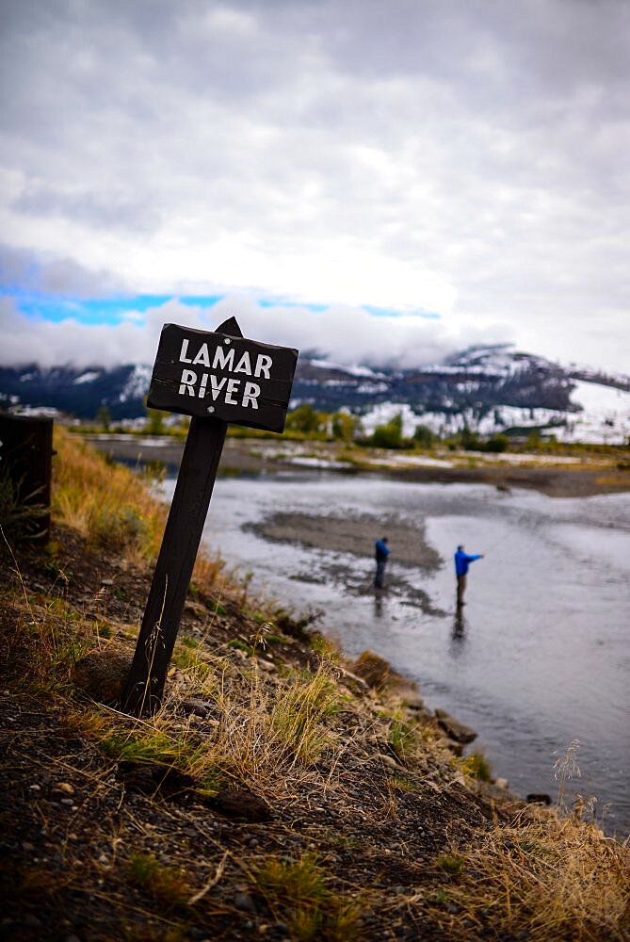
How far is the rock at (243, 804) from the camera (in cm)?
383.6
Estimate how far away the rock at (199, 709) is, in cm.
491.0
